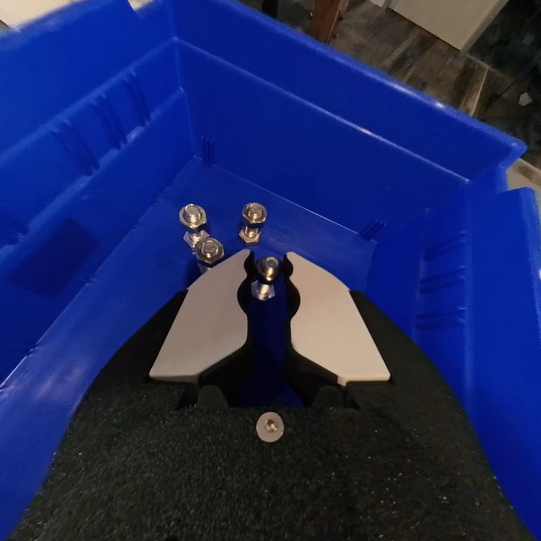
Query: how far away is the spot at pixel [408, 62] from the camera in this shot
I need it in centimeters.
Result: Looks like 205.9 cm.
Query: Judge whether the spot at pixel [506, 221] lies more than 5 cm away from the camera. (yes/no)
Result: yes
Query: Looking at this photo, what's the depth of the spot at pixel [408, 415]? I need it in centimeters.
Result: It's about 5.4 cm away.
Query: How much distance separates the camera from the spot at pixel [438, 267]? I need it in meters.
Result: 0.128 m or so.
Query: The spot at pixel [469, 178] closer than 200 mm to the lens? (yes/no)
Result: yes
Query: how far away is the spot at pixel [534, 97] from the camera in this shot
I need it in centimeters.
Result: Roughly 178.6 cm.
